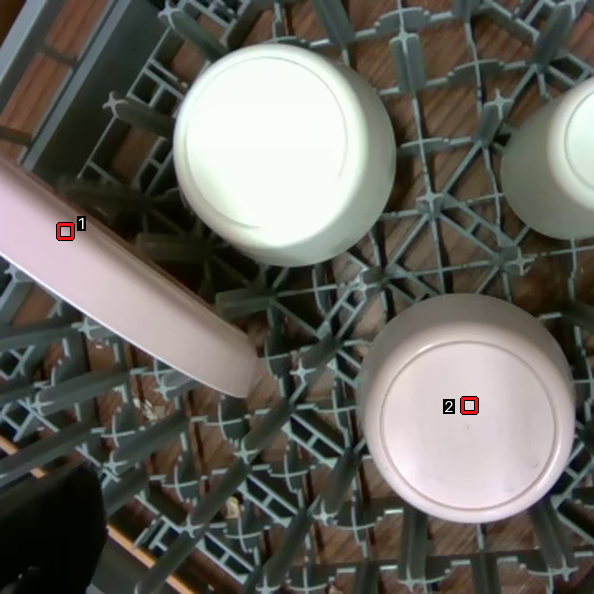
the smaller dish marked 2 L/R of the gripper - Right
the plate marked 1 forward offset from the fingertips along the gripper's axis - 9.3 cm
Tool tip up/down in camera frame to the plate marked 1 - Up
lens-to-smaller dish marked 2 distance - 24.4 cm
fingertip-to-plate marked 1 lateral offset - 9.5 cm to the left
